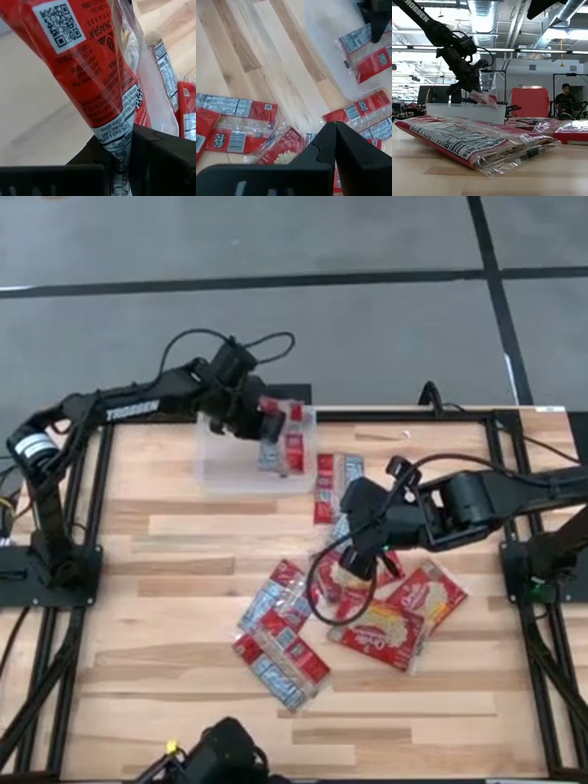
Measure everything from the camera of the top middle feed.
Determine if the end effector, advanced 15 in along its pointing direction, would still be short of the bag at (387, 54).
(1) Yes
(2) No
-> 2
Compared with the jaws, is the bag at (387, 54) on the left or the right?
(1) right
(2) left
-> 1
